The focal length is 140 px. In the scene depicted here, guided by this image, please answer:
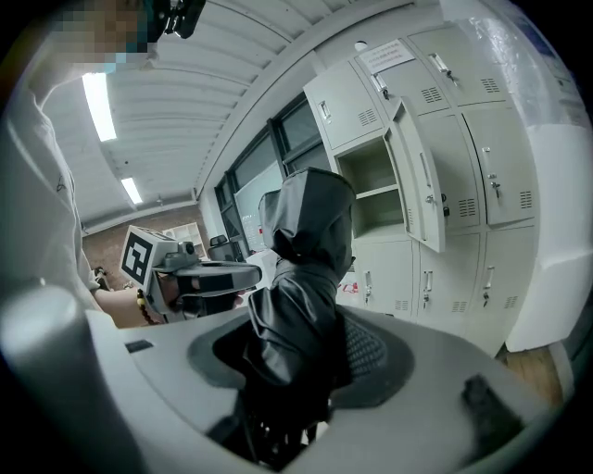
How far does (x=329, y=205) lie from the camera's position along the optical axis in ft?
0.333

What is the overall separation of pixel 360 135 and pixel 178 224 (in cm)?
511.0

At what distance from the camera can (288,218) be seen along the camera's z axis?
10.0cm

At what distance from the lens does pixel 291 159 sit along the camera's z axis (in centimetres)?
169.9

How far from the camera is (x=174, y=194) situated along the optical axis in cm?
350.6

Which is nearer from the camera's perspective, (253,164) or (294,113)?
(294,113)

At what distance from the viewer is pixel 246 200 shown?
2815mm

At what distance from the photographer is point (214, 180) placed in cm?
337.7

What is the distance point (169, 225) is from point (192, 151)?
2648mm

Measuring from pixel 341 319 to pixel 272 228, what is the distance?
8.3 cm

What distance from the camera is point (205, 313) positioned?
18.8 cm

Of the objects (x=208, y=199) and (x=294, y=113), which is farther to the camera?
(x=208, y=199)

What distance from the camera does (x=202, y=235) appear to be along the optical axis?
4102 millimetres

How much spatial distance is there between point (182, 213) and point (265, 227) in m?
5.215

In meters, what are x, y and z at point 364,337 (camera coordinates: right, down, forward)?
(0.038, 0.057, 0.064)

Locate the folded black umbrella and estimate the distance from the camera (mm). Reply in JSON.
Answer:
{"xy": [307, 230], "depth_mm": 97}

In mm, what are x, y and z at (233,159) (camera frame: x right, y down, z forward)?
(-1402, -1671, 2695)

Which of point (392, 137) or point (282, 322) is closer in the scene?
point (282, 322)
